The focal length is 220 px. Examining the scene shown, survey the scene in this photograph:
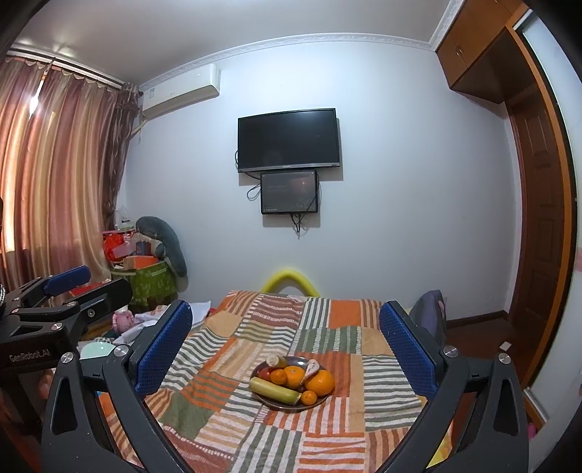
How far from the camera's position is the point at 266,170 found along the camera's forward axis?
152.3cm

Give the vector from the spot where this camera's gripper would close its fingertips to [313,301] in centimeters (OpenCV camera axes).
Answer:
(11.9, 21.0, 76.5)

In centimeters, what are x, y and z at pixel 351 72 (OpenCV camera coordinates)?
(52.5, -131.9, 134.6)

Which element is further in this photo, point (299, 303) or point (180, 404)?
point (299, 303)

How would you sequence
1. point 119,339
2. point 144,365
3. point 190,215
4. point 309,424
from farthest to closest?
point 190,215, point 119,339, point 309,424, point 144,365

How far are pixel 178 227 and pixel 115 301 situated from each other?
186.3 cm

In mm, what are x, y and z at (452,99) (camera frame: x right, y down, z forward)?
(1398, -1181, 1188)

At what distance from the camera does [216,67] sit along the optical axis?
1.454m

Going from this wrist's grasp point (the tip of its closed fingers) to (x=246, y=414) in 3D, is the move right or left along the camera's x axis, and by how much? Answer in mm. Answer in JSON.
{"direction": "left", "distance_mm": 79}

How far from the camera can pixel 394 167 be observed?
1397mm

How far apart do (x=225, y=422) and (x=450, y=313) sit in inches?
74.13

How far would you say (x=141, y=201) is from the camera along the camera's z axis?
1845 millimetres

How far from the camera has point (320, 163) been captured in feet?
4.698

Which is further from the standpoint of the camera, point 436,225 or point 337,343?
point 436,225

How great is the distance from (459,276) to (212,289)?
2040 mm

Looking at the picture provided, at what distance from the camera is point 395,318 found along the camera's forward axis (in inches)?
4.04

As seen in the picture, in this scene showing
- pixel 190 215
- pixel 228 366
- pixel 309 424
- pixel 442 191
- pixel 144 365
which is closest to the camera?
pixel 144 365

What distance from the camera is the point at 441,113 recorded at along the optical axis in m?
1.239

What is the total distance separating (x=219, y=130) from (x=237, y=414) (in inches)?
71.74

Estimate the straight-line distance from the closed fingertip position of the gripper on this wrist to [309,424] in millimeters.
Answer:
394

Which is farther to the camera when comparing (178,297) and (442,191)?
(178,297)

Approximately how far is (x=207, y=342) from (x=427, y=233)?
155.1 cm

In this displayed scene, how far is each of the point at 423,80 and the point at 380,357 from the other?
1.984 m

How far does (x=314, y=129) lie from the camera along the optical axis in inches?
55.41

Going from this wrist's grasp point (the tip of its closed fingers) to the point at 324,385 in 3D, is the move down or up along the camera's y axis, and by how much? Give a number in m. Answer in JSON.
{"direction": "down", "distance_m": 0.273}

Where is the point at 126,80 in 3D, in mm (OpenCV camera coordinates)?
(-1690, -1722, 1476)

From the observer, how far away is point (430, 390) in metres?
0.062
